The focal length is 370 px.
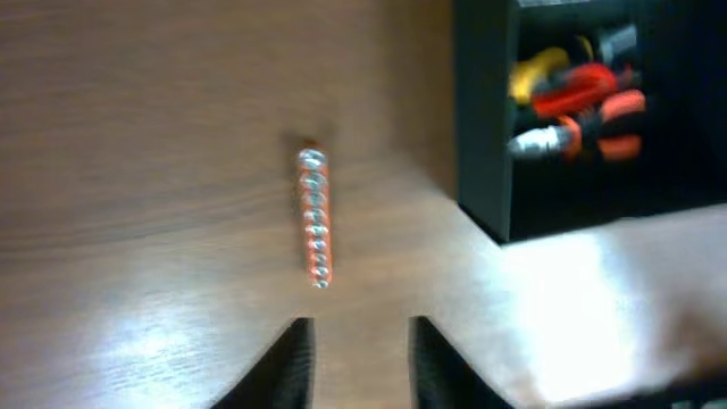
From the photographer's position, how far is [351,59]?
0.269m

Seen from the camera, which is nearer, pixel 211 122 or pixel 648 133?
pixel 211 122

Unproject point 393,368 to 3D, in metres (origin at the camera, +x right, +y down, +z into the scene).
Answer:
(0.029, 0.167, 0.376)

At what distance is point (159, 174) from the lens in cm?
28.0

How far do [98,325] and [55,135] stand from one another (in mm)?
164

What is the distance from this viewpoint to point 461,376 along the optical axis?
62 mm

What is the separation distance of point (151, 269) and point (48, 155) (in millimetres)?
112

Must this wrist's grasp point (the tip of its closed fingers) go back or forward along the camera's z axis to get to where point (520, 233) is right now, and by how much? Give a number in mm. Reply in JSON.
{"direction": "forward", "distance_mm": 141}

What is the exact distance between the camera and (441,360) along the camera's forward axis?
7.0 cm

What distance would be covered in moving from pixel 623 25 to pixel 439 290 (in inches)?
10.36

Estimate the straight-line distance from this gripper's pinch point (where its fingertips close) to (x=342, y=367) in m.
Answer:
0.302

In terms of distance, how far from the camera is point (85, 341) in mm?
321

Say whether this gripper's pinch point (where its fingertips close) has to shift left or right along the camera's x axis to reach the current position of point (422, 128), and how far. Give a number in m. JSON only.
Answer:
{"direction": "right", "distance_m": 0.046}

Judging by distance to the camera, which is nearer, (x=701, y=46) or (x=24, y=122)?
(x=24, y=122)

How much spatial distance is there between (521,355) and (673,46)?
1.034 feet

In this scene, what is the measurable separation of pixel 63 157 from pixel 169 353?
190 millimetres

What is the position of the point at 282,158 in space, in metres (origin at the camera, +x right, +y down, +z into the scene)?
(-0.064, -0.036, 0.287)

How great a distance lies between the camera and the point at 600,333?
397mm

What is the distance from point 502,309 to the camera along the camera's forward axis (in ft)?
1.207

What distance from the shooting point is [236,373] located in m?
0.354

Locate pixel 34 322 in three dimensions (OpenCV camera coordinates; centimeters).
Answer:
(-27.9, 9.9, 30.8)

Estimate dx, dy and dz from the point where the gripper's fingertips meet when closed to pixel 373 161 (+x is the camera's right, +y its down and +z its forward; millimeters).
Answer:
(8, -68, 202)

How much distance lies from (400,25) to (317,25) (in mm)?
59

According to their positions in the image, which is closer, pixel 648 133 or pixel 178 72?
pixel 178 72

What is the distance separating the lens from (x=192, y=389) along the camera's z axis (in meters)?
0.354
